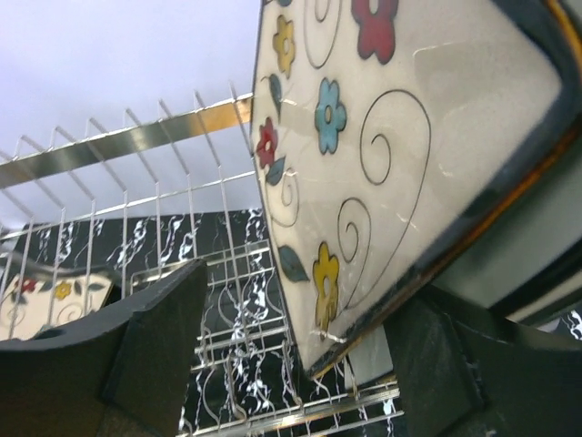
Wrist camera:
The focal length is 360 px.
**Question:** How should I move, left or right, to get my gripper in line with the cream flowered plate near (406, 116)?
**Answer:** right

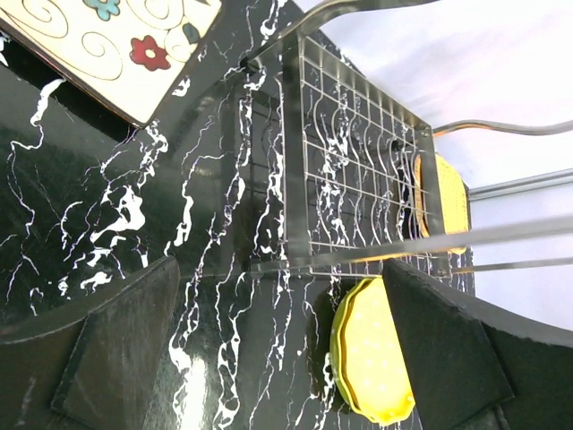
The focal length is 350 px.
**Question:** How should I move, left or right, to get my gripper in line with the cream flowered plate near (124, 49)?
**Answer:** left

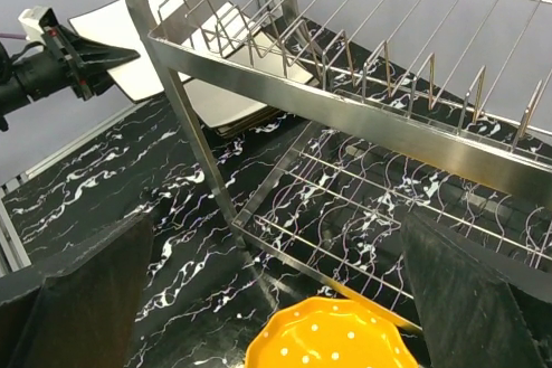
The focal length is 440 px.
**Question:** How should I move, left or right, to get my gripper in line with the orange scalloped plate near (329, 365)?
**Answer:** right

